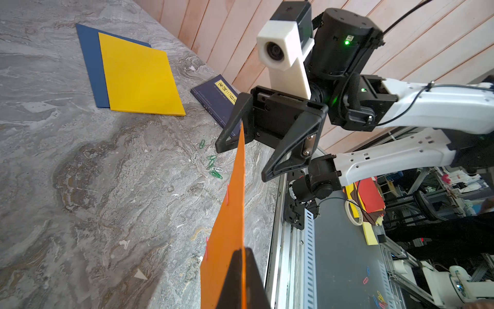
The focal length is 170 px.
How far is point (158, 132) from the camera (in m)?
0.366
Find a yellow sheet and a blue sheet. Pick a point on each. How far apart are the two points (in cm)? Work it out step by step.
Yellow sheet: at (141, 87), depth ≈ 39.0 cm
Blue sheet: at (88, 34), depth ≈ 37.6 cm
Difference across the image ≈ 14.8 cm
Depth difference = 39.0 − 37.6 = 1.4 cm
Total distance = √(difference across the image² + depth difference²) = √(14.8² + 1.4²) = 14.9 cm
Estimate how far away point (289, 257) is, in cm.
40.5
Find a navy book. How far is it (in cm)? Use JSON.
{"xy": [215, 93], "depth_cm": 50.4}
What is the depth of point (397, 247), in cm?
69.2
